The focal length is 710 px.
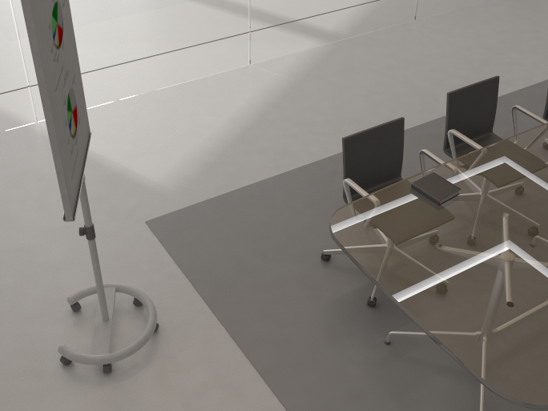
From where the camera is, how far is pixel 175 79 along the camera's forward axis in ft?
19.1

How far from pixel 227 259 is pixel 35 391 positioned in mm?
1300

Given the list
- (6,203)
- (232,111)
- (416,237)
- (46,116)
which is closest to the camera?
(46,116)

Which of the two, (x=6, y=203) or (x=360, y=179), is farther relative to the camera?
(x=6, y=203)

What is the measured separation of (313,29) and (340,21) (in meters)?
0.29

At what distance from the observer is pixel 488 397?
3.45 m

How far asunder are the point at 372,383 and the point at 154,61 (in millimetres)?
3258

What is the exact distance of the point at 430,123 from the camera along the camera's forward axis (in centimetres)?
543

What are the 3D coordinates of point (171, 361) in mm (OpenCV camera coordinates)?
(-515, 787, 3584)

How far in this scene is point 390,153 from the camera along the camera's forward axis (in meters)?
4.00

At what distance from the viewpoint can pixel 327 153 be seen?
509cm

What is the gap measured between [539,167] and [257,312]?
65.7 inches

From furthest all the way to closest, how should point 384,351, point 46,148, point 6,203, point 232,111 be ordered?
point 232,111, point 46,148, point 6,203, point 384,351

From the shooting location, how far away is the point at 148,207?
15.0 feet

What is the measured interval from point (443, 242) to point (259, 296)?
3.79 feet

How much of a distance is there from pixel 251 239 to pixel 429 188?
125 centimetres

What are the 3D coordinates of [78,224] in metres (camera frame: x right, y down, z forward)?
(-1.22, 0.12, 4.42)

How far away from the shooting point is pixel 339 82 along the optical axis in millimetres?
5927

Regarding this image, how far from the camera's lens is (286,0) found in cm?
599

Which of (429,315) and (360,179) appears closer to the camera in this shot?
(429,315)

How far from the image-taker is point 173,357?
3604 millimetres

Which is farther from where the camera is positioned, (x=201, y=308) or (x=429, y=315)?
(x=201, y=308)

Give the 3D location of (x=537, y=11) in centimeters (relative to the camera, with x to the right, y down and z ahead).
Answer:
(266, -196, 718)
